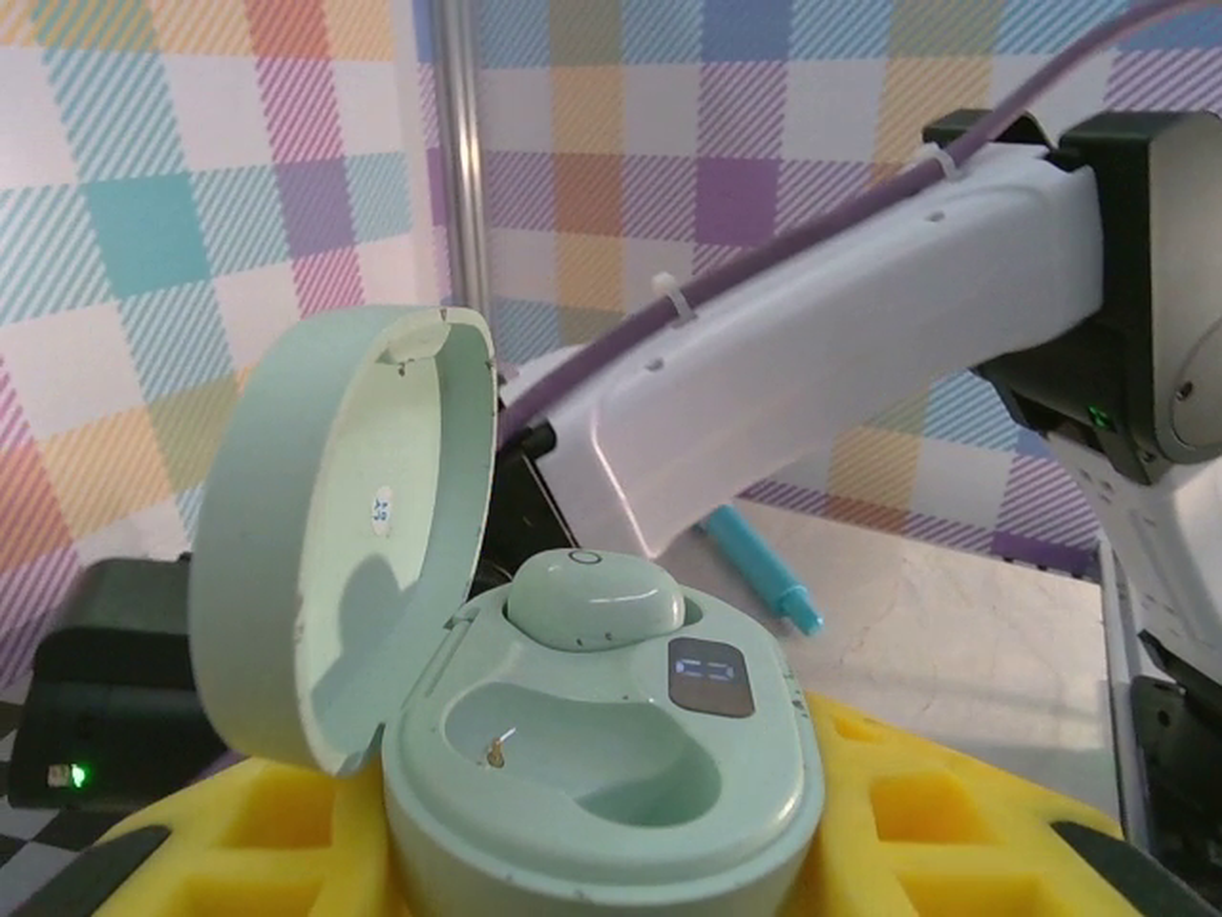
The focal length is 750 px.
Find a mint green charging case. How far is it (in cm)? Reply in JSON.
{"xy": [503, 826], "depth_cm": 5.3}
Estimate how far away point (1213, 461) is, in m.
0.264
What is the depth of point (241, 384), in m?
0.709
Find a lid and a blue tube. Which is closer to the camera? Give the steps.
Lid: pixel (350, 482), depth ~ 7.3 cm
Blue tube: pixel (728, 526), depth ~ 69.9 cm
Compare the depths: 7.3 < 69.9
Closer: lid
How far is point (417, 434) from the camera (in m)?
0.088
